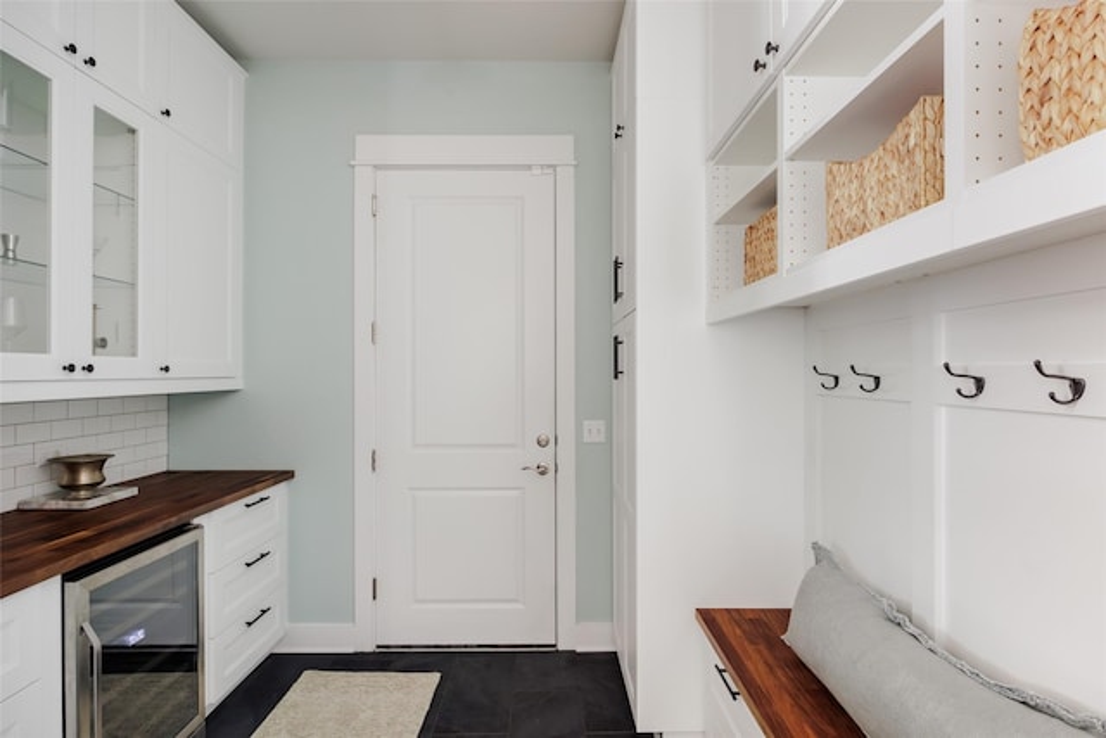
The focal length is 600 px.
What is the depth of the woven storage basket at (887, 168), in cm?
107.4
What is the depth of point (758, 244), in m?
1.752
